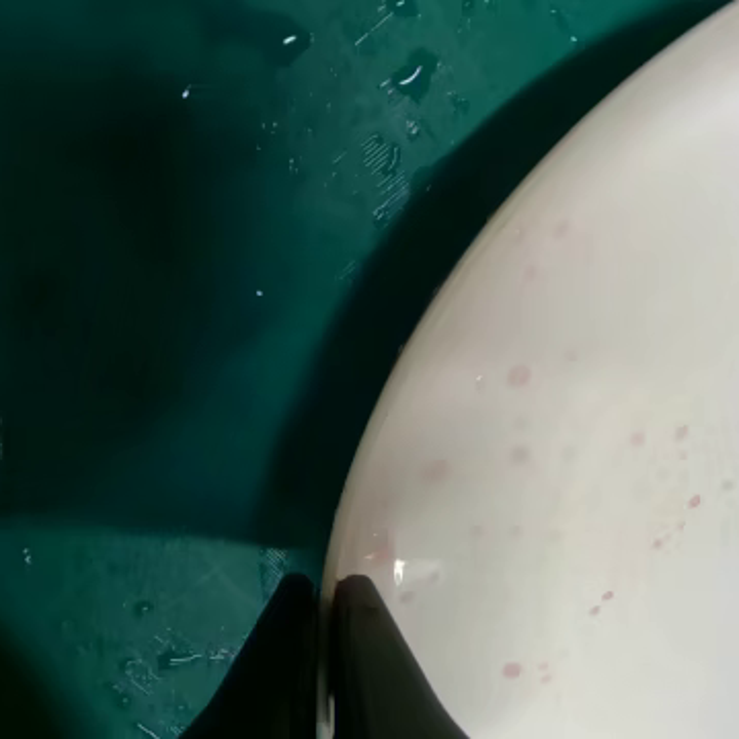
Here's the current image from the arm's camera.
What's the z-distance of the plate at pixel (692,411) from the camera, in inches?
=> 4.2
hmm, the plate at pixel (692,411)... left of my hand or right?
=> right
Which one, up or down in the camera frame, makes the tool point straight at the plate at pixel (692,411)?
=> up
